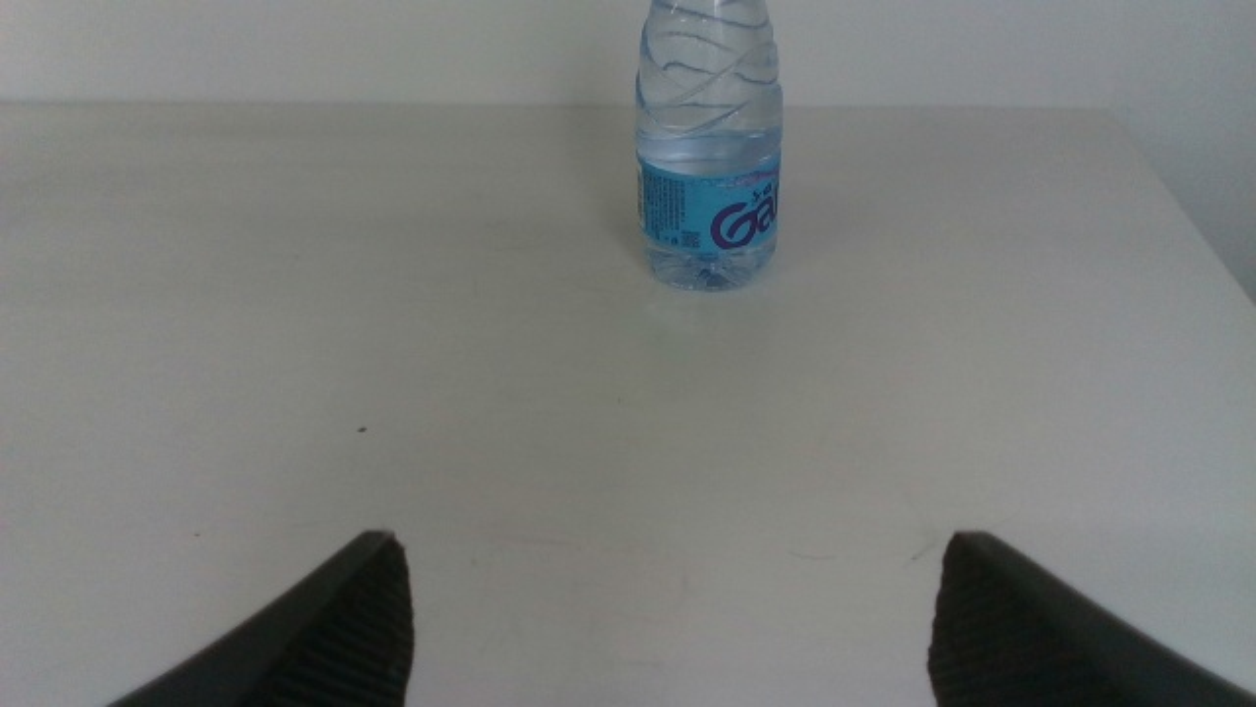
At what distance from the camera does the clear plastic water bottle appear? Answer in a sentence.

I'd estimate 37.8 centimeters.

